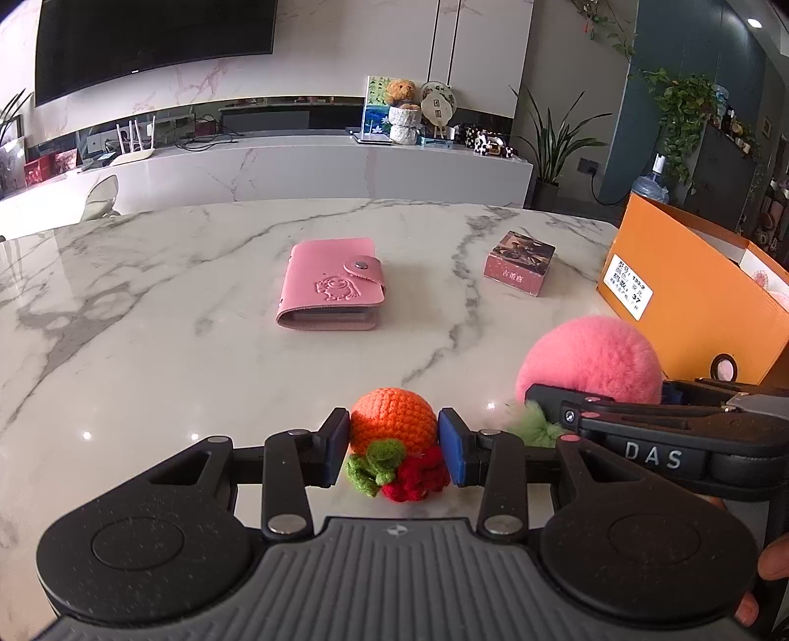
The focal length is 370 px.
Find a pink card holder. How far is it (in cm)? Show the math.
Position in the image: (333, 288)
Endpoints: (283, 285), (384, 283)
Span in the image = √((384 − 283)² + (285 − 283)²) = 101 px
Physical span ≈ 7.5 cm
Distance from the camera = focal length × physical span / span in the image = 370 × 7.5 / 101 = 27.5 cm
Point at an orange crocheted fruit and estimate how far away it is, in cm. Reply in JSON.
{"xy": [387, 412], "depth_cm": 13.8}
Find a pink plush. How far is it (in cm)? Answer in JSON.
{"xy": [601, 354], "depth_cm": 15.1}
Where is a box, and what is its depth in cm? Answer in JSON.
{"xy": [519, 261], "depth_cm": 32.2}
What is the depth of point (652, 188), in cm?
169.0
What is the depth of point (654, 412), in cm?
11.5
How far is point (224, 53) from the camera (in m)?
1.018
